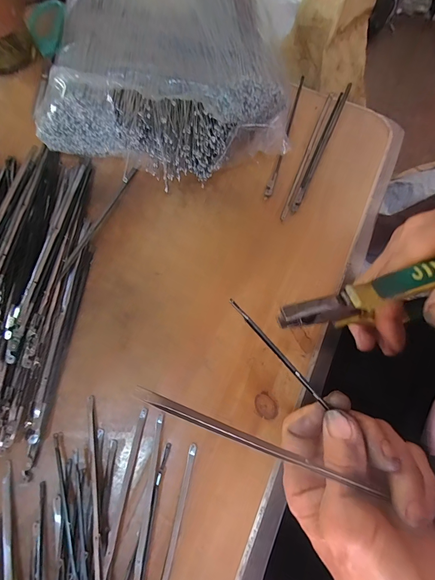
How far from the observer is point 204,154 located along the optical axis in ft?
0.92

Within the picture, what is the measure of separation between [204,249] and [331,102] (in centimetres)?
22.7

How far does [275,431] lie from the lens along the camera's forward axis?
232 millimetres

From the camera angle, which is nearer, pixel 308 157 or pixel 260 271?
pixel 260 271

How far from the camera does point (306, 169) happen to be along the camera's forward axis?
31.5 cm

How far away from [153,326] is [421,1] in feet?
6.62

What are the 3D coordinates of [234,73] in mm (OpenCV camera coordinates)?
(14, -185, 273)

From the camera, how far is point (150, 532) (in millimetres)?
205

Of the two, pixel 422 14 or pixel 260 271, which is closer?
pixel 260 271

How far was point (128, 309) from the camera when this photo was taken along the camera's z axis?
0.26 m

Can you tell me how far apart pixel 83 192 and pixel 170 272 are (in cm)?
11.7

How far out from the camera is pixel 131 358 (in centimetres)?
24.8

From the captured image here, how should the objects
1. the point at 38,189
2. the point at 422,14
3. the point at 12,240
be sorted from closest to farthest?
the point at 12,240, the point at 38,189, the point at 422,14

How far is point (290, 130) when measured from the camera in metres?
0.33

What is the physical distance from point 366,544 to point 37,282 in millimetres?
273

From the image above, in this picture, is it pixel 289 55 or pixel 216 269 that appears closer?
pixel 216 269

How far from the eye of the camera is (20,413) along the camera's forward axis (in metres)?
0.22

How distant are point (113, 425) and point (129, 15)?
372 millimetres

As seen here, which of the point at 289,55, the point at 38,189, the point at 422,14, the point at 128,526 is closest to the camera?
the point at 128,526

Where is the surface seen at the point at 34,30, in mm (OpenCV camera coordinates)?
(-212, -300, 370)

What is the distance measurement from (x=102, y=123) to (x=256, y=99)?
0.14m

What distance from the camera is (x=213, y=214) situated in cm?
29.9

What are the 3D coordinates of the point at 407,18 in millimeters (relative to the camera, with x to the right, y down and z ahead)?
(852, -1214, 1446)
